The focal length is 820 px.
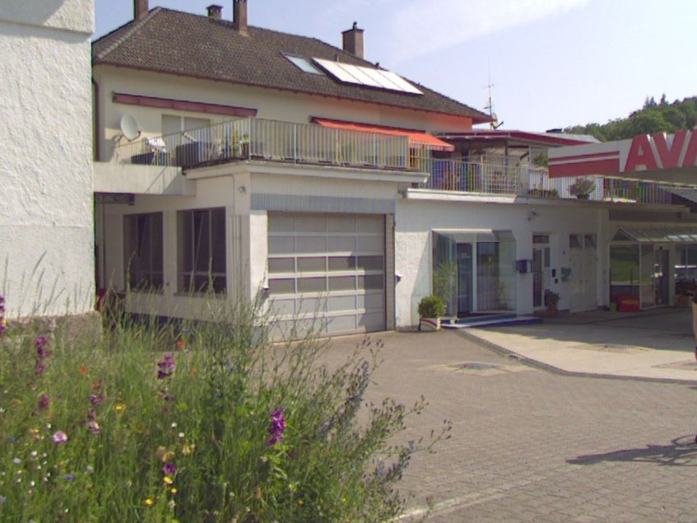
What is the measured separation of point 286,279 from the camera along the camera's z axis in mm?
19593

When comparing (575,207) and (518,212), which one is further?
(575,207)

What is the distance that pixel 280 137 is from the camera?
19020 mm

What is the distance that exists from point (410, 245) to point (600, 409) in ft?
40.9

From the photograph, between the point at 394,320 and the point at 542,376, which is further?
the point at 394,320

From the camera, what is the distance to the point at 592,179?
29709 mm

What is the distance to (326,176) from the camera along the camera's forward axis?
20.0 meters

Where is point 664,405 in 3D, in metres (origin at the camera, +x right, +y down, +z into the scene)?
(3.81, 1.69, 10.33)

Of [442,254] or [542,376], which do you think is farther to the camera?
[442,254]

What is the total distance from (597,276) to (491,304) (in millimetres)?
5478

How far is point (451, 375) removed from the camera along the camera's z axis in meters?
13.9

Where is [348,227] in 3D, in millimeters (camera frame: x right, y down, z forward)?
(-29, -825, 21056)

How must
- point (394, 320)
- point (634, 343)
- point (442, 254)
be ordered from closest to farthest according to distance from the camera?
point (634, 343) → point (394, 320) → point (442, 254)

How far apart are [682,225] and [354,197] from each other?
18.2m

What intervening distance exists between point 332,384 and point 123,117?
44.8ft

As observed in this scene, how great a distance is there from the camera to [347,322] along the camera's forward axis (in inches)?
829

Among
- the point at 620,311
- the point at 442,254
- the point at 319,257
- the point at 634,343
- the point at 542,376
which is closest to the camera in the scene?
the point at 542,376

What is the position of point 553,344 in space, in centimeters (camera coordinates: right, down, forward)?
(450, 177, 1864)

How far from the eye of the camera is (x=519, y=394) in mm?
11765

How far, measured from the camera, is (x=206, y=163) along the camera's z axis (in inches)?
749

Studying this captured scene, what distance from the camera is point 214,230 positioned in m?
19.6

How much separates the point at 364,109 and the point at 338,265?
11.2 m

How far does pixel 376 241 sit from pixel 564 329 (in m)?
5.37
